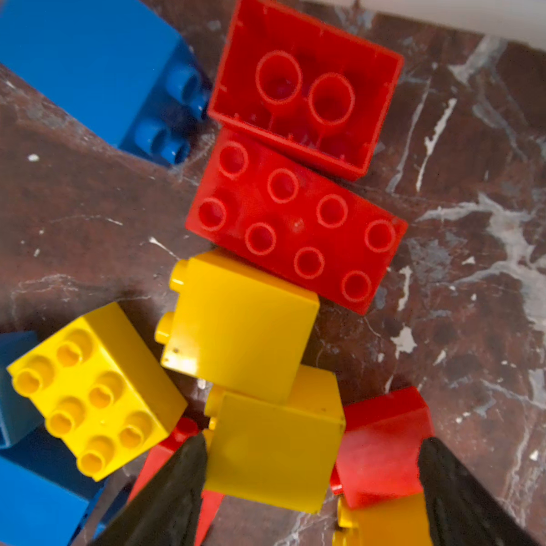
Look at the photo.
the red eight-stud lego near (299, 222) lateral position vs fingertips: 0.2 cm to the left
sideways offset of the yellow lego near (276, 454) from fingertips: 0.9 cm to the left
the blue lego near (96, 71) fingertip range: 11.3 cm
gripper-frame vertical shift to the red eight-stud lego near (299, 222): 5.8 cm up
jaw tips to the red eight-stud lego near (299, 222) forward along the approach axis: 3.0 cm
